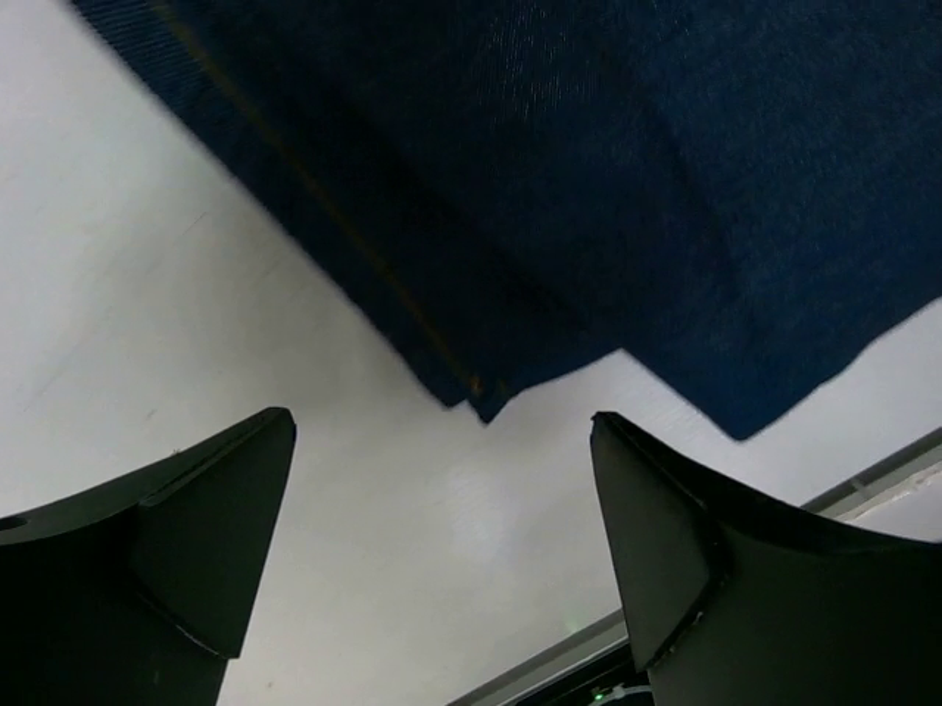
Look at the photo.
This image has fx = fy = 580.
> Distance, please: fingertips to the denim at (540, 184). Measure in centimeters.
The fingertips are 6.5 cm from the denim at (540, 184).
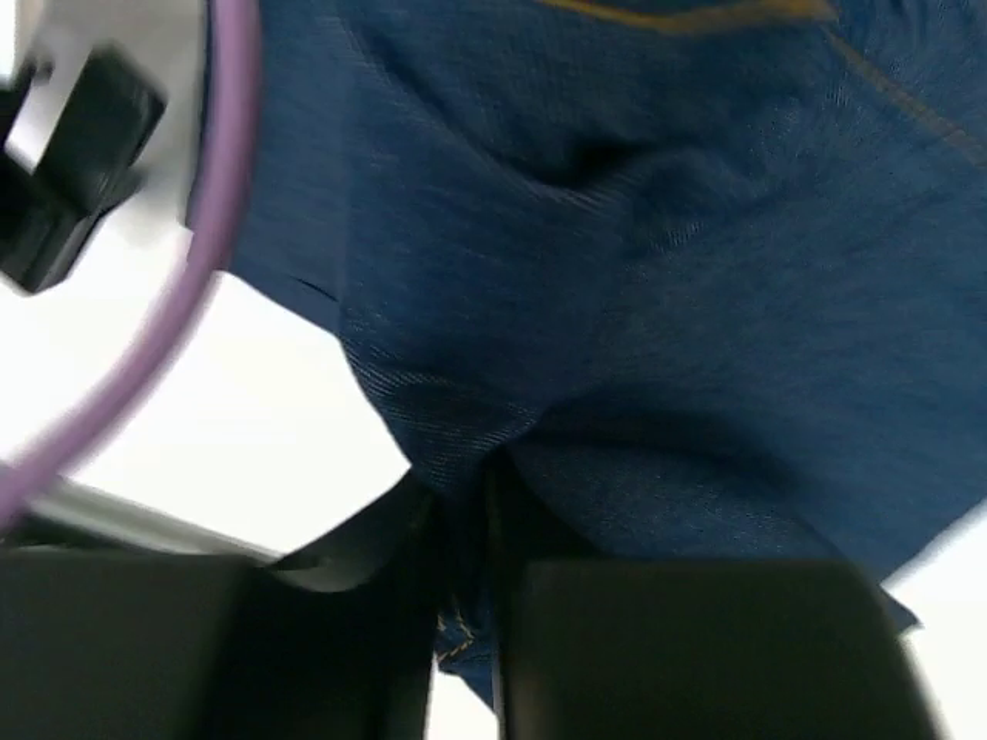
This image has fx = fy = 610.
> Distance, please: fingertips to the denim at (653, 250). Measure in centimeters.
The fingertips are 10.4 cm from the denim at (653, 250).
